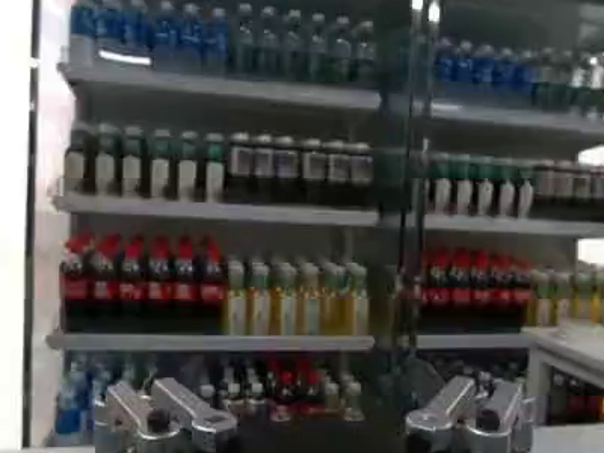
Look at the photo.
How far off is the spot at pixel column 576, row 86 from whoever took this picture?
=> I'd say 5.6 feet.
What depth does the camera see the spot at pixel column 354, row 287 at?
=> 4.7 feet.
What is the depth separation between the spot at pixel column 553, row 438 and the spot at pixel column 47, row 234, the farther of the two?
=> Around 1.8 feet, I think.
